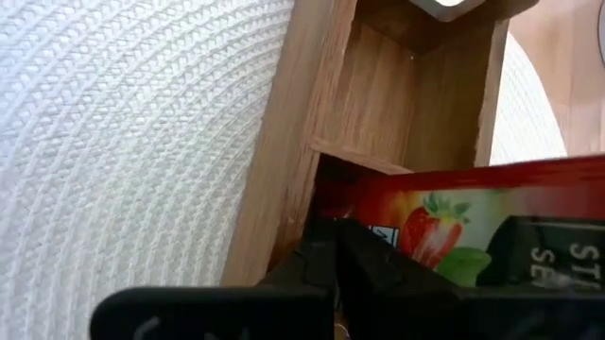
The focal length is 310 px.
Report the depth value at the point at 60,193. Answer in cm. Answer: Roughly 10.1 centimetres.
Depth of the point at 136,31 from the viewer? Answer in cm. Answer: Roughly 11.2 centimetres.
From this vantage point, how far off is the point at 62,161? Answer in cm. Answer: Roughly 10.2 centimetres.
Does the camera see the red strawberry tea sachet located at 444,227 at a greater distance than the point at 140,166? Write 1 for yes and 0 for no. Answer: 0
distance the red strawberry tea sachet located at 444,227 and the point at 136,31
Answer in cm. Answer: Roughly 12.4 centimetres.
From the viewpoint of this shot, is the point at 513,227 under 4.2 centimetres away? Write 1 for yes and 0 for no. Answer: 0
